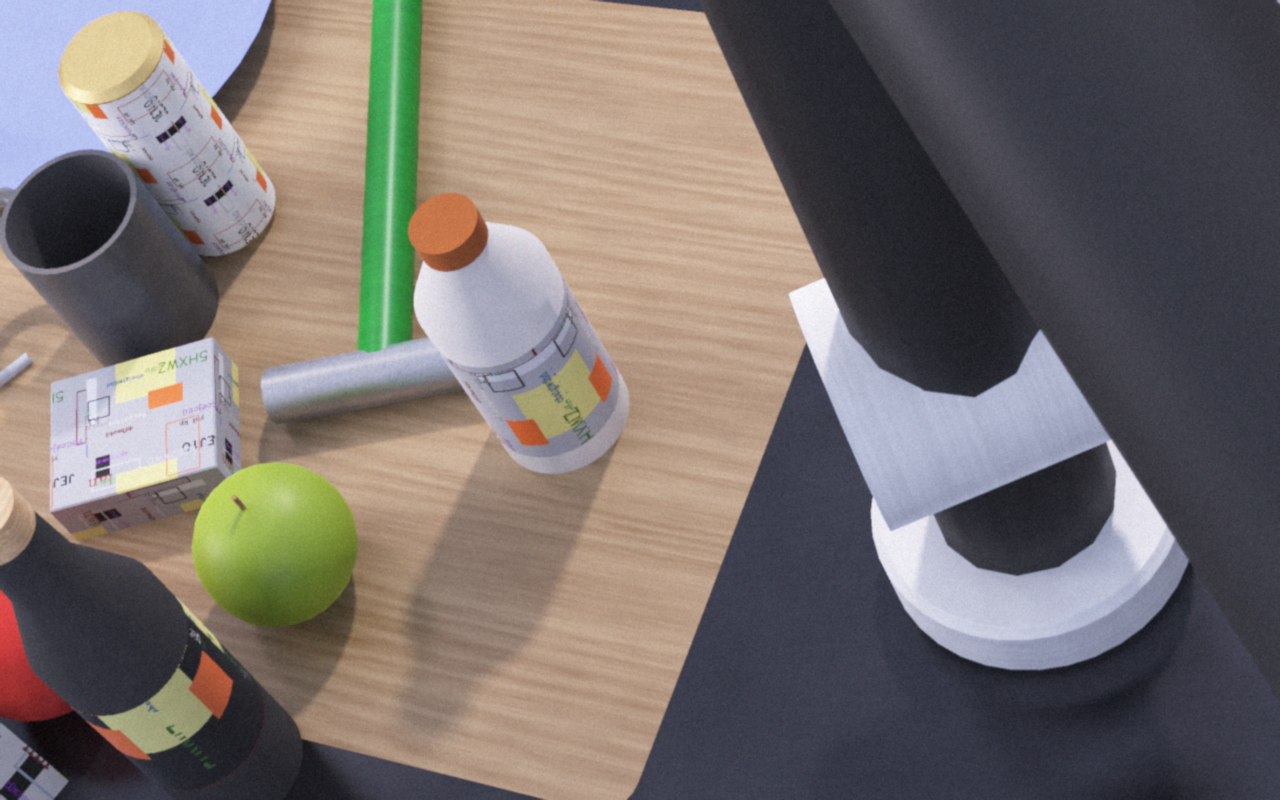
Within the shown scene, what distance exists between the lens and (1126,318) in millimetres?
520

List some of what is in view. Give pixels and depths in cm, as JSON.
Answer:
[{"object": "box", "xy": [143, 438], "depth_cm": 127.6}]

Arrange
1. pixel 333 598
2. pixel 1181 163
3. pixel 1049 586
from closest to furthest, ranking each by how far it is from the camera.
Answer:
pixel 1181 163 → pixel 1049 586 → pixel 333 598

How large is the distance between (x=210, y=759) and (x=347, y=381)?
0.20m

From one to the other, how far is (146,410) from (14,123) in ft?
0.79

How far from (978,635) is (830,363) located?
0.16 m

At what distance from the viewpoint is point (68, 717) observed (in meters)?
1.24

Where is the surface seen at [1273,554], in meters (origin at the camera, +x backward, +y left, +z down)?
(-0.505, -0.115, 0.028)

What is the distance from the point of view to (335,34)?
4.637 feet

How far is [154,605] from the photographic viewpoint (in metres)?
1.08

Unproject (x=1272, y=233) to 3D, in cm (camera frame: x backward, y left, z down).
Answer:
(-50.9, -11.6, -3.1)

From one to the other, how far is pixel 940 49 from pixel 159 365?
2.646ft

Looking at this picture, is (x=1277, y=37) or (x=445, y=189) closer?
(x=1277, y=37)

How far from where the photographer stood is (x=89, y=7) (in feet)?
4.83

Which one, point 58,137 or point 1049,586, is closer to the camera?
point 1049,586

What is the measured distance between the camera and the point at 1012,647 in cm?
109.3

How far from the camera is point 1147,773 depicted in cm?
107.5

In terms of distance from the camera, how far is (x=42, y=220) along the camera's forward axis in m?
1.31
